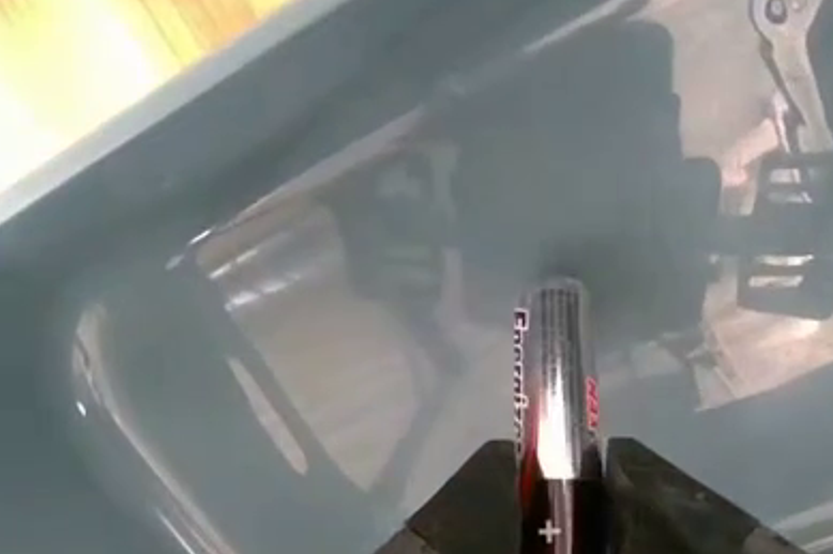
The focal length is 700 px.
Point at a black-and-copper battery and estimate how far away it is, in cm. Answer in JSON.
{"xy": [562, 495], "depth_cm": 9.4}
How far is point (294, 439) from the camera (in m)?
0.149
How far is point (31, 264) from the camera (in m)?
0.117
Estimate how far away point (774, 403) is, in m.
0.131
